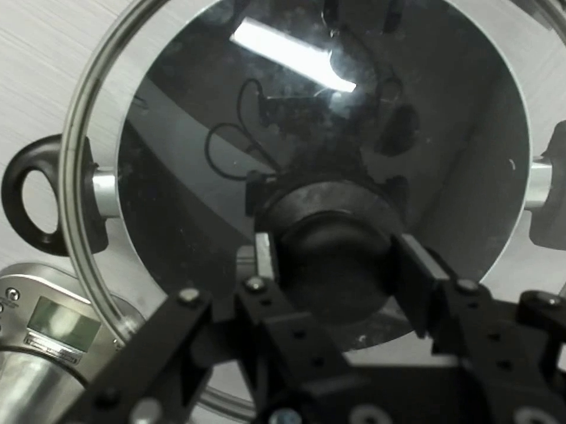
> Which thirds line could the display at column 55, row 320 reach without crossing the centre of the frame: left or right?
left
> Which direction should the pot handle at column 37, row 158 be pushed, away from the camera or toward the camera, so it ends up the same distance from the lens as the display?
away from the camera
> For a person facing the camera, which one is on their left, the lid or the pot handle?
the lid
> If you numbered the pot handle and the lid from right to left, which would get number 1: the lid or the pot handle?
the lid
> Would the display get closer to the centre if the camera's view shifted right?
no
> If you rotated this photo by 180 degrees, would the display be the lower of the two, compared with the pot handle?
no
